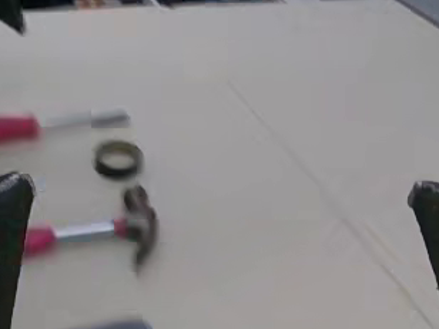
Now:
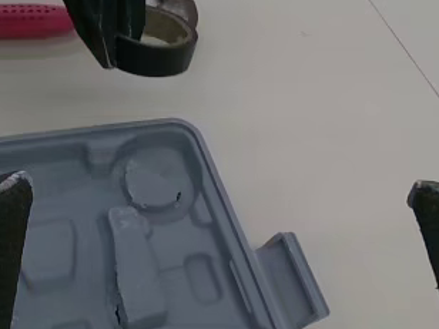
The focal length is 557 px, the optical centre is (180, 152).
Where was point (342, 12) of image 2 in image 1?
[288, 197]
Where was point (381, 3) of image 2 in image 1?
[324, 184]
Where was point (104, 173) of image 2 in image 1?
out of view
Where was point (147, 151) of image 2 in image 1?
out of view
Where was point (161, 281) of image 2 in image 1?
out of view
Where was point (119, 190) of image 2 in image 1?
out of view
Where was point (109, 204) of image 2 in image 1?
out of view
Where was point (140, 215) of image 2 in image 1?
out of view
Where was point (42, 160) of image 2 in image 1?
out of view
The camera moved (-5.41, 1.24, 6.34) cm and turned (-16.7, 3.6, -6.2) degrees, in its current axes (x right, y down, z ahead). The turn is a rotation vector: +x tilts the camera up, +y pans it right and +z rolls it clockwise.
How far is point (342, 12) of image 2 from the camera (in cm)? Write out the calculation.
Match in image 1: (288, 197)
Lens distortion: small
Without the rotation = (288, 197) rotated by (16.7, -3.6, 6.2) degrees = (257, 43)
Parallax in x = 257 − 342 = -85 px
Pixels from centre = 257 − 180 = 77 px
Depth = (focal length × move right − pixels from centre × move ahead) ÷ parallax = (557 × (-5.41) − 77 × 6.34) ÷ (-85) = (-3013.37 − 488.18) ÷ (-85) = -3501.55 ÷ (-85) = 41.2 cm
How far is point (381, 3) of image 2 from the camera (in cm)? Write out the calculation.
Match in image 1: (324, 184)
Lens distortion: small
Without the rotation = (324, 184) rotated by (16.7, -3.6, 6.2) degrees = (294, 34)
Parallax in x = 294 − 381 = -87 px
Pixels from centre = 294 − 180 = 114 px
Depth = (focal length × move right − pixels from centre × move ahead) ÷ parallax = (557 × (-5.41) − 114 × 6.34) ÷ (-87) = (-3013.37 − 722.76) ÷ (-87) = -3736.13 ÷ (-87) = 42.9 cm
